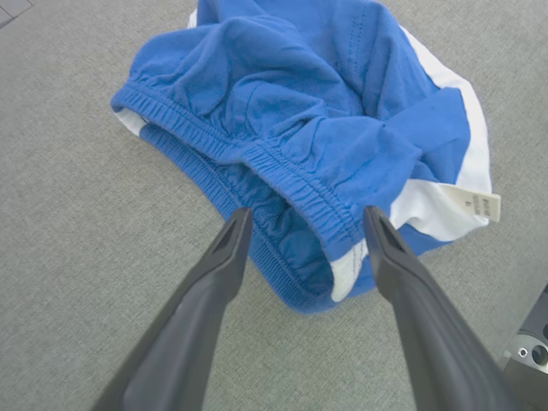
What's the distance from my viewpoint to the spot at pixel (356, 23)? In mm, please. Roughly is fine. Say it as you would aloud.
one hundred fifty-nine millimetres
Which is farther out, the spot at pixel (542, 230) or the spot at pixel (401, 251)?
the spot at pixel (542, 230)
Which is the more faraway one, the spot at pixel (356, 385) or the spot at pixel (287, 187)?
the spot at pixel (356, 385)
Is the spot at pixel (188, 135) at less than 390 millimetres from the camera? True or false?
true
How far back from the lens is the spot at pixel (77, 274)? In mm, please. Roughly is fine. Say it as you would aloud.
one hundred seventy-two millimetres
